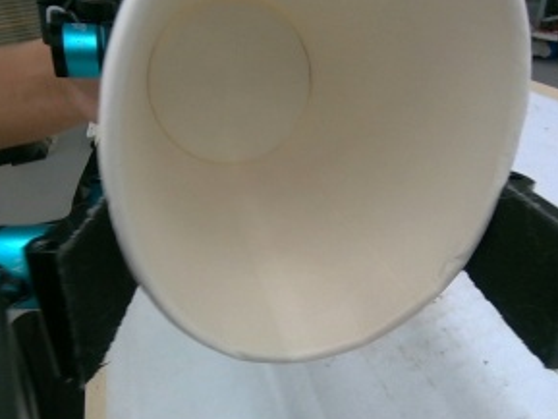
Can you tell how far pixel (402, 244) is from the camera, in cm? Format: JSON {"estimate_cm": 10.4}
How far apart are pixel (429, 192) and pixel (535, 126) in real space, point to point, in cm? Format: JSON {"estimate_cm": 41.7}
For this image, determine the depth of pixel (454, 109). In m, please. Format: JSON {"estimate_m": 0.096}
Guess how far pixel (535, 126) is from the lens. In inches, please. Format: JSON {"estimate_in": 17.3}
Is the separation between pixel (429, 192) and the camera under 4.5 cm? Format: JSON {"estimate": false}
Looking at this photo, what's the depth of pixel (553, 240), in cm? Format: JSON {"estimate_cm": 8.0}
